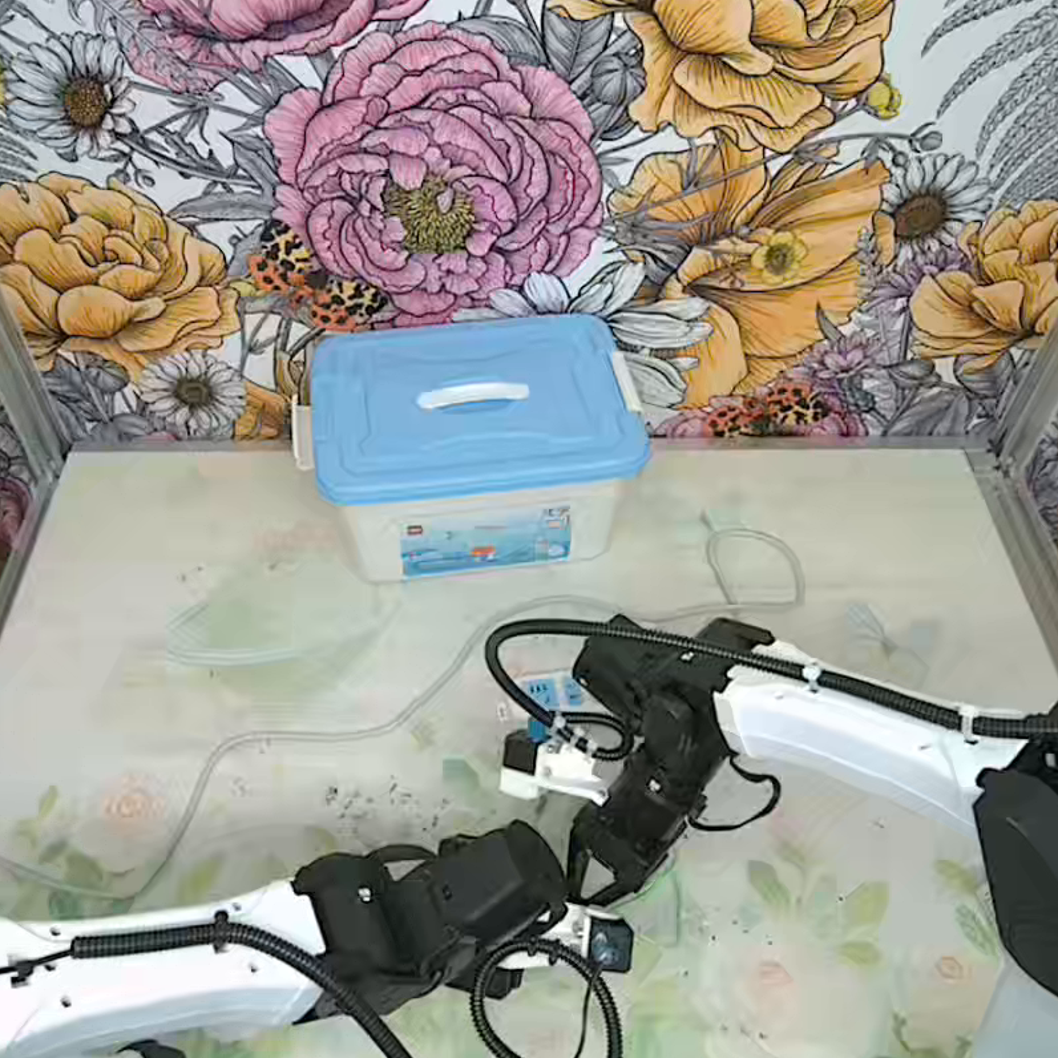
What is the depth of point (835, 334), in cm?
116.3
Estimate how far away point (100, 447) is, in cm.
127.2
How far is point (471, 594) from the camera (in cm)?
108.8
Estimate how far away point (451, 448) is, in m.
0.996
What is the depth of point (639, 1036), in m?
0.815
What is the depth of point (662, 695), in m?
0.664
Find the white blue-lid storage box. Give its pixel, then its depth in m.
(445, 447), 0.999 m
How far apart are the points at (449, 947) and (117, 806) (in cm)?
45.9
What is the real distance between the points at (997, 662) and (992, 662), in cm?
0.5
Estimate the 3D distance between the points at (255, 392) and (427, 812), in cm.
56.4
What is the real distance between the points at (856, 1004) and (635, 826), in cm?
27.9
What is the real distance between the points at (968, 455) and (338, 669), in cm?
81.6
